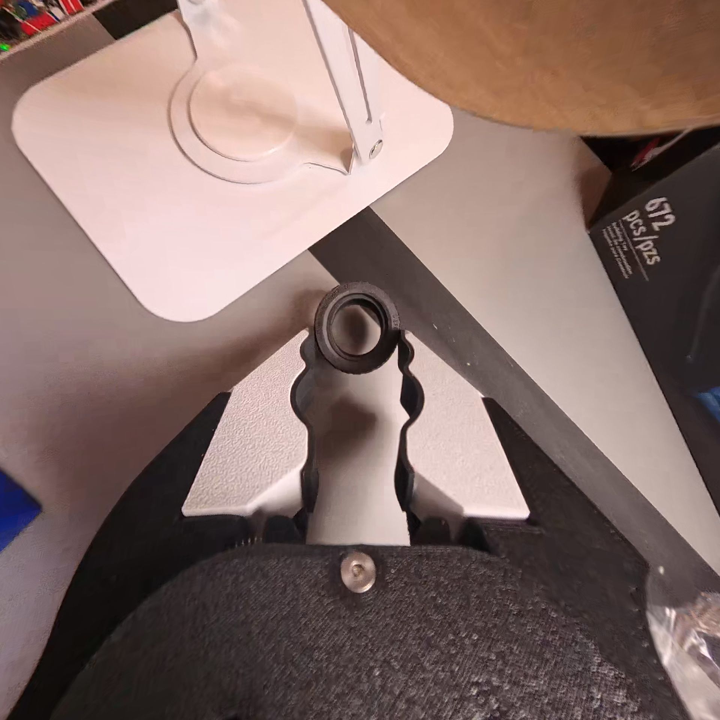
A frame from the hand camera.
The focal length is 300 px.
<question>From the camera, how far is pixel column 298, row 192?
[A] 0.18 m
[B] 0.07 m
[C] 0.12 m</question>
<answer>A</answer>
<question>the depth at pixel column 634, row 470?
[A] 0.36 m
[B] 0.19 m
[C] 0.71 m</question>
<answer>B</answer>
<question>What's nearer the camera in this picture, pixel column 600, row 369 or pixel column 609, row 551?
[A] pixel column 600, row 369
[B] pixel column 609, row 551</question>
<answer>B</answer>
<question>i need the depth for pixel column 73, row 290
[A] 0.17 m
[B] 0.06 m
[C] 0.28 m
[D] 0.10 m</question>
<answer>A</answer>
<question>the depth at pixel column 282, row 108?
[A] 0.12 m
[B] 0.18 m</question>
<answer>B</answer>
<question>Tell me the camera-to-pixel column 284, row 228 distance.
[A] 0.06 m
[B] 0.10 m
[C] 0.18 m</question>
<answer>C</answer>
